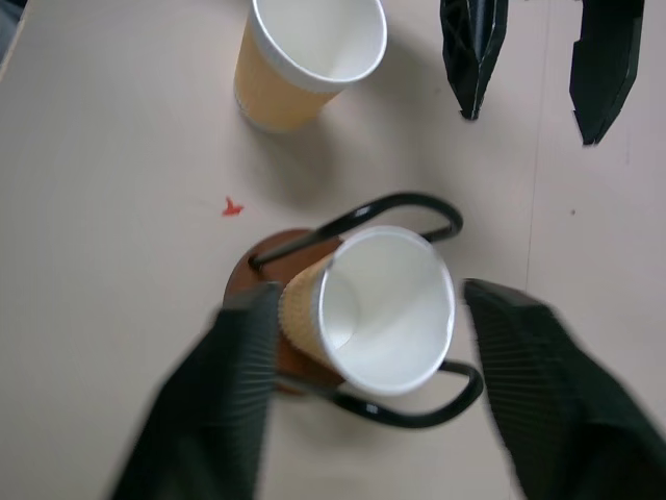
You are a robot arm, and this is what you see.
distance camera the spot at pixel (x=495, y=415)
In inches, please. -> 3.4 inches
Depth reading at the spot at pixel (x=196, y=117), in inches? -> 9.8 inches
The spot at pixel (x=160, y=116) — depth, in inches? -> 9.4 inches
From the camera, how far is the spot at pixel (x=198, y=73), in inches? -> 9.9 inches
i need the depth for the spot at pixel (x=415, y=326)
In inches, please. -> 8.4 inches
Where along the depth axis is the spot at pixel (x=611, y=15), counting from the camera, in inches? -> 7.1 inches
How far away does the spot at pixel (x=564, y=221) sit from the point where this was shot, in inches? -> 15.4 inches
